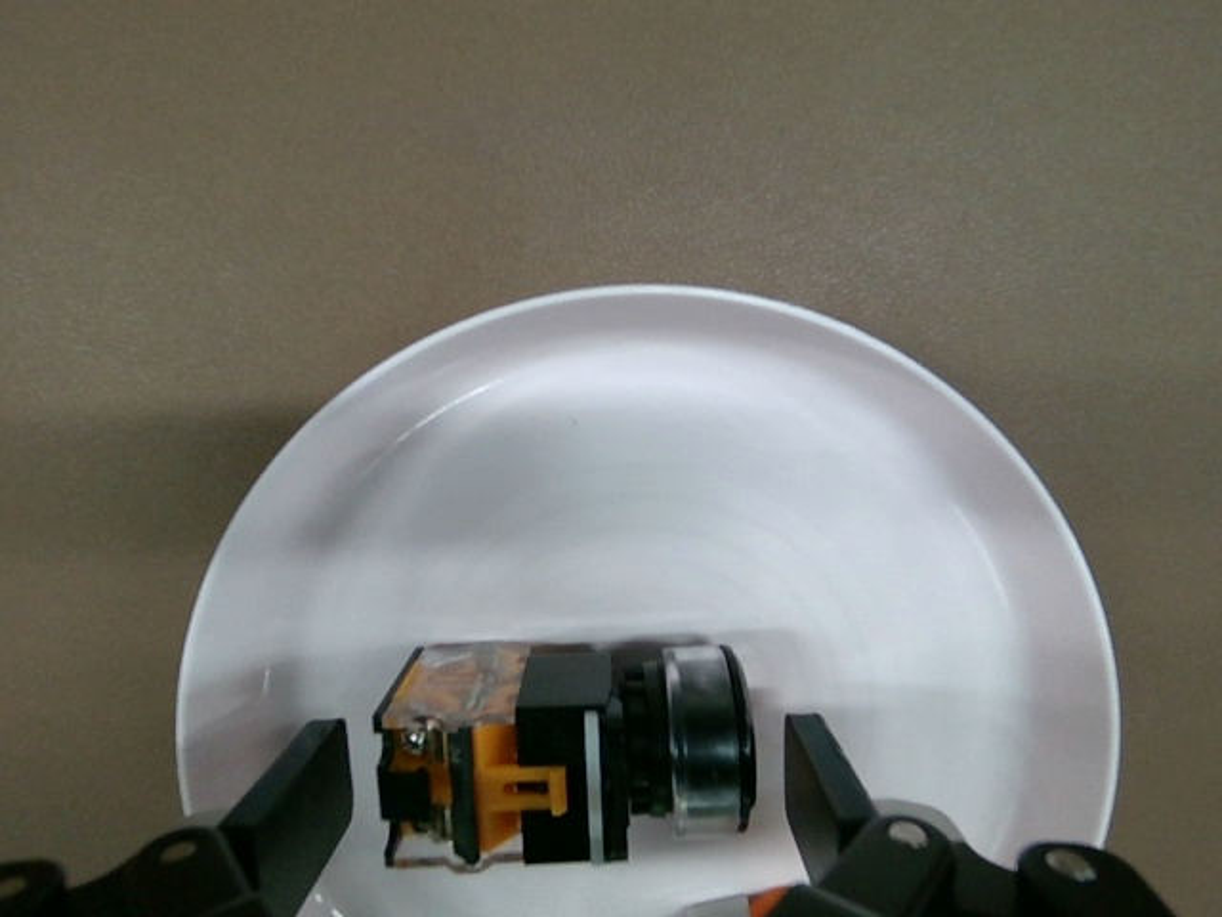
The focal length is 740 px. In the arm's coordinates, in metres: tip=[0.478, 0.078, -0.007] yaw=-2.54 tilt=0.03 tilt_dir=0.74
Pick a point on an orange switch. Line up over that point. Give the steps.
Orange switch: pixel (564, 755)
Spot straight below the gripper: (566, 730)
Error right in the image ≈ 0.003 m
Error up in the image ≈ 0.014 m, after correcting for the viewing angle (in raw pixels, the point is below the landing spot)
Image right, in the arm's axes = (cos(yaw), sin(yaw)) = (cos(-2.54), sin(-2.54)) = (-0.824, -0.566)
Image up, in the arm's axes = (-sin(yaw), cos(yaw)) = (0.566, -0.824)
Move = error right × image right + error up × image up = 0.003 × (-0.824, -0.566) + 0.014 × (0.566, -0.824) = (0.005, -0.013) m
Goal = tip + move = (0.478, 0.078) + (0.005, -0.013) = (0.483, 0.065) m
Distance to move = √(0.005² + (-0.013)²) = 0.014 m
Already lined up (within 0.02 m)? 0.014 < 0.02, so yes
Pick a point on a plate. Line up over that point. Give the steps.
Plate: pixel (650, 478)
Spot straight below the gripper: (566, 730)
Error right in the image ≈ 0.018 m
Error up in the image ≈ 0.057 m
Image right, in the arm's axes = (cos(yaw), sin(yaw)) = (cos(-2.54), sin(-2.54)) = (-0.824, -0.566)
Image up, in the arm's axes = (-sin(yaw), cos(yaw)) = (0.566, -0.824)
Move = error right × image right + error up × image up = 0.018 × (-0.824, -0.566) + 0.057 × (0.566, -0.824) = (0.017, -0.057) m
Goal = tip + move = (0.478, 0.078) + (0.017, -0.057) = (0.495, 0.021) m
Distance to move = √(0.017² + (-0.057)²) = 0.059 m
Already lined up (within 0.02 m)? 0.059 ≥ 0.02, so no
